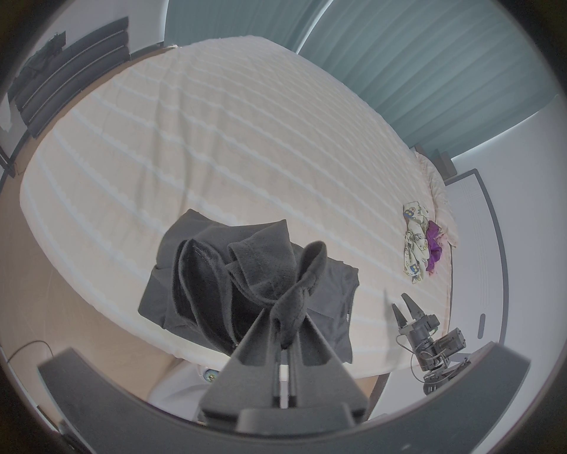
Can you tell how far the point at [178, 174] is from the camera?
233 mm.

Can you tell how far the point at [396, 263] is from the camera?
430 mm.

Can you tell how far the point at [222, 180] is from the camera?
268 mm.

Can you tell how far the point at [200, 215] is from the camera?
229 mm.

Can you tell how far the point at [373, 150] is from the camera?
572 mm.

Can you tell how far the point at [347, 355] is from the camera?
259 mm.

